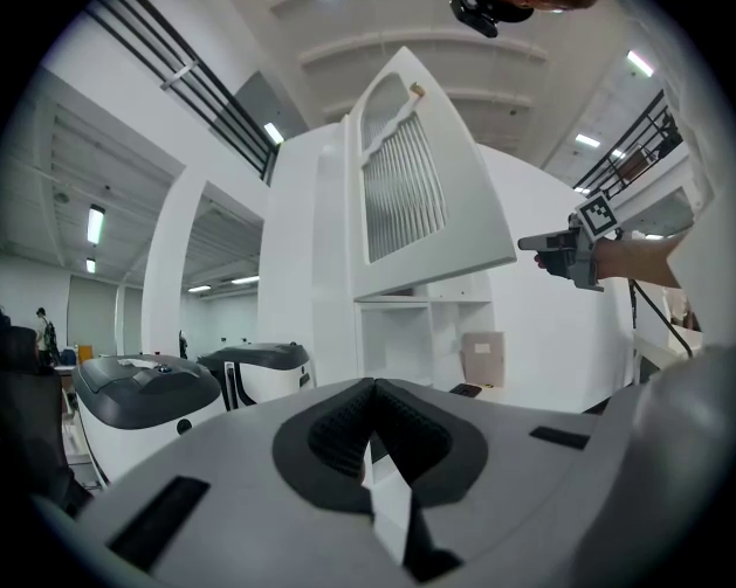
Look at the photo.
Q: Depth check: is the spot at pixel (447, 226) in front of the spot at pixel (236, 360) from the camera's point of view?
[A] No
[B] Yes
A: B
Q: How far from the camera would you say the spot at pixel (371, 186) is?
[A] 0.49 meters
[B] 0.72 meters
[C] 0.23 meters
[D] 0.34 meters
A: D
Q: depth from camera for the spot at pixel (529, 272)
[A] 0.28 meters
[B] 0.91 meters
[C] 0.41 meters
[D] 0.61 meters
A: B
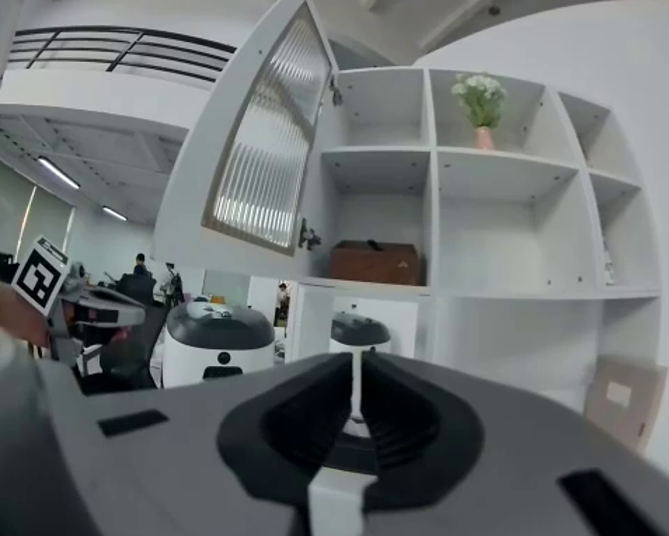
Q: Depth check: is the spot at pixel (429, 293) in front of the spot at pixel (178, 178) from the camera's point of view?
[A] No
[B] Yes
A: A
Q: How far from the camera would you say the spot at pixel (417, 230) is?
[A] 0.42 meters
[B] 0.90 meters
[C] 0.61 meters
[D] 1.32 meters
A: C
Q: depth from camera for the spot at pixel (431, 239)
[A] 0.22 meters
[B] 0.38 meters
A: B
